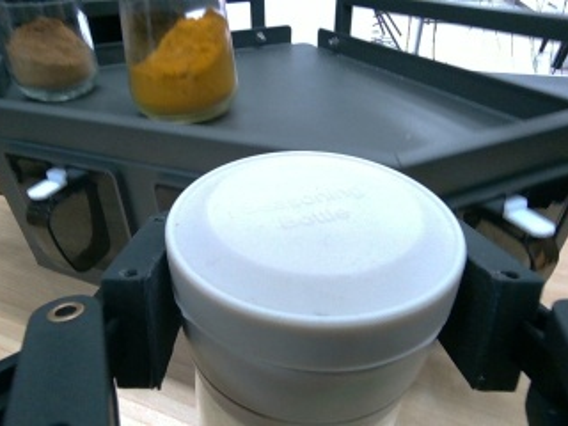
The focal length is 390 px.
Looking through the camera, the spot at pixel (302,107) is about twenty-two centimetres away.
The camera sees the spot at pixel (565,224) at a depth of eighteen centimetres.
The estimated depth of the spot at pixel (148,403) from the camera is seventeen centimetres.
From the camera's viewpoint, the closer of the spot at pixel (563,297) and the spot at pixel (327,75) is the spot at pixel (563,297).
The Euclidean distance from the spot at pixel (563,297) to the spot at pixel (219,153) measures twenty-two centimetres.
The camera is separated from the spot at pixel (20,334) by twenty centimetres.
